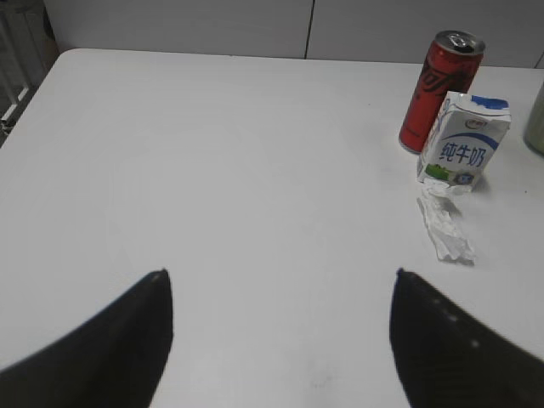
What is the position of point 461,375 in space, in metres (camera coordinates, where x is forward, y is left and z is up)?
(0.079, -0.036, -0.035)

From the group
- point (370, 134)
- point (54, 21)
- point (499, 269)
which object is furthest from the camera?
point (54, 21)

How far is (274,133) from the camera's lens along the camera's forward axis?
554 millimetres

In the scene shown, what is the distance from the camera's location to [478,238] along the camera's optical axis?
44.6 cm

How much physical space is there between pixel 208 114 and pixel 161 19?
0.660 ft

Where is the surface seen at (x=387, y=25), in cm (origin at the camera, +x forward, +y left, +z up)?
(67.4, -18.4, 26.3)

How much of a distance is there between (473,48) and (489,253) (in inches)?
8.40

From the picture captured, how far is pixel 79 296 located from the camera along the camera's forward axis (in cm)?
36.7

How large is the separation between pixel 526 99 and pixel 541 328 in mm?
421

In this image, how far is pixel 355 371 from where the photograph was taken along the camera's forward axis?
13.19 inches

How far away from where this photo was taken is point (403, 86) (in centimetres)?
65.8

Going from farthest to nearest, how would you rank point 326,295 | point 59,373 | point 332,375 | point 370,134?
point 370,134
point 326,295
point 332,375
point 59,373

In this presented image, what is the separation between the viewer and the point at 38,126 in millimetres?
538

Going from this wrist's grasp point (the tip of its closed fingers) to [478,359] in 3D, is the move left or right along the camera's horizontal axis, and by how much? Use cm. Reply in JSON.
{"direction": "right", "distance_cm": 3.5}

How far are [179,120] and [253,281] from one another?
27.3 centimetres

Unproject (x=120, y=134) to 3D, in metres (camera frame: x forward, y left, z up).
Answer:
(0.535, 0.193, 0.071)

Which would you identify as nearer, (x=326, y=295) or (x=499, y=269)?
(x=326, y=295)

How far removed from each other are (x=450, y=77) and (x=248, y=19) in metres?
0.340

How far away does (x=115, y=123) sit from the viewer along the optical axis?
0.550 m

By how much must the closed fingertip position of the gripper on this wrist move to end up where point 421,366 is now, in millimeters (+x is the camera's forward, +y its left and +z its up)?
(-22, -33, -10)

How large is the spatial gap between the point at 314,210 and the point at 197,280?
0.492 feet

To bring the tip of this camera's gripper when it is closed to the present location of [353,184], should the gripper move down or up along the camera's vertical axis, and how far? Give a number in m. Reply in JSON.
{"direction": "up", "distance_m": 0.038}

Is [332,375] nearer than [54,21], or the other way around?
[332,375]

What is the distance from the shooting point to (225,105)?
1.950ft

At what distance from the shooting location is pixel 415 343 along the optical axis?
10.2 cm

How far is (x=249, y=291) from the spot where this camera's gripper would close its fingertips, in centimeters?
26.7

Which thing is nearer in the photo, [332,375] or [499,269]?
[332,375]
